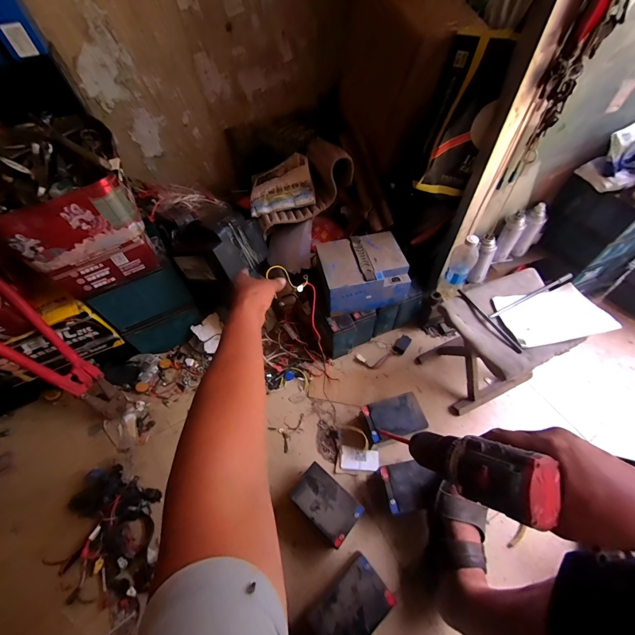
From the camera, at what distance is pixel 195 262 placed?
767 millimetres

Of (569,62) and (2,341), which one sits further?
(2,341)

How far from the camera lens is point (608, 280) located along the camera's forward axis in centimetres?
106.2

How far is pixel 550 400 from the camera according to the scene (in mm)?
883

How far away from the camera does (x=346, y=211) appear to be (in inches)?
38.12

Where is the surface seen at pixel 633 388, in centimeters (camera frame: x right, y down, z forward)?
(97.3, 21.8, 91.1)

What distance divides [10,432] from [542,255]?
1.802 m

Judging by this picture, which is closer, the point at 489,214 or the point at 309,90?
the point at 489,214

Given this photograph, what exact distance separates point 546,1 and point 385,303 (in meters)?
0.629

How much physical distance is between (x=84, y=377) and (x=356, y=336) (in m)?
0.789

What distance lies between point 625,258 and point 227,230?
1.318m

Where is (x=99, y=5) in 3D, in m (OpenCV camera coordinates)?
(-0.583, -0.834, 0.791)

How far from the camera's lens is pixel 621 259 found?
101.1 centimetres

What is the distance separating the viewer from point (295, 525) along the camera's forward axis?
0.728m

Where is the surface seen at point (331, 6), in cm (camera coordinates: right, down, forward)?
(4.6, -105.4, 100.1)

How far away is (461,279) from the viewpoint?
87.9 cm

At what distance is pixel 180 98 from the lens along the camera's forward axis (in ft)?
3.299

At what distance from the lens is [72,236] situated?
0.585 m

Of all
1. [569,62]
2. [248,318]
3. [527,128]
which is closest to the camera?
[248,318]

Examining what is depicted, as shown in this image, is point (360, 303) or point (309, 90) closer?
point (360, 303)

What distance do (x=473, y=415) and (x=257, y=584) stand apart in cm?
84.2

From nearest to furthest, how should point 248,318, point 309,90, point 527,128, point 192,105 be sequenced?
point 248,318 → point 527,128 → point 192,105 → point 309,90

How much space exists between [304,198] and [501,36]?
21.21 inches
